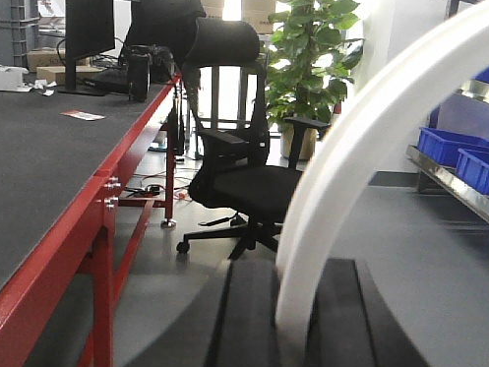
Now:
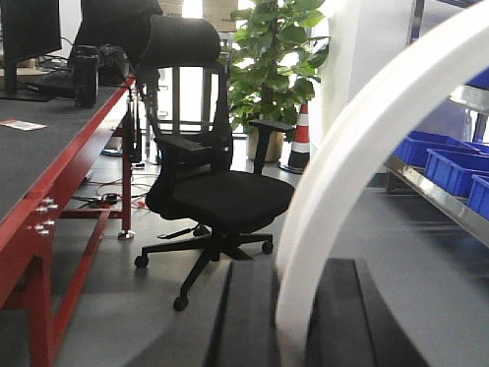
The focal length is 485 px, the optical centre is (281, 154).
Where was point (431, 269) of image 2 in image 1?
[460, 265]
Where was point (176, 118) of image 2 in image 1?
[214, 116]
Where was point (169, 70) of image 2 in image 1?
[209, 69]
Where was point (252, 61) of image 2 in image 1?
[288, 62]
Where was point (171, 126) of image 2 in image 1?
[210, 124]
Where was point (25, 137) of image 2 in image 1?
[87, 126]
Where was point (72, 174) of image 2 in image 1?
[128, 161]
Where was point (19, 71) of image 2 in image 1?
[77, 68]
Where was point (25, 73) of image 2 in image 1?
[82, 70]
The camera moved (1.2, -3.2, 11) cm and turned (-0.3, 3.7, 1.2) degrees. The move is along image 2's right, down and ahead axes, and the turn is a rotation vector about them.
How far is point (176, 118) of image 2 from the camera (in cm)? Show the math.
Match in image 1: (214, 116)
Lens distortion: small
Without the rotation = (214, 116) rotated by (0.3, -3.7, -1.2) degrees = (181, 115)
Parallax in x = 181 - 176 = 5 px, too small to triangulate
Depth ≈ 306.4 cm
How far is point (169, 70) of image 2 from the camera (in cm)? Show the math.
Match in image 1: (209, 69)
Lens distortion: small
Without the rotation = (209, 69) rotated by (0.3, -3.7, -1.2) degrees = (175, 67)
Parallax in x = 175 - 169 = 6 px, too small to triangulate
Depth ≈ 292.0 cm
